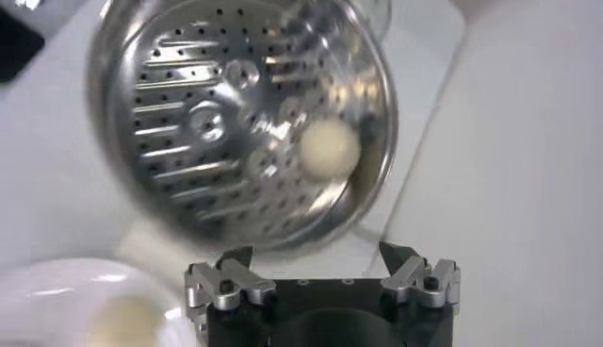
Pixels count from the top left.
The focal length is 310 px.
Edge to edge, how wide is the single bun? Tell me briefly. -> A gripper closing on the single bun needs an opening of about 2.8 inches.
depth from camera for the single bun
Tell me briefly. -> Measured from the camera, the single bun is 13.4 inches away.
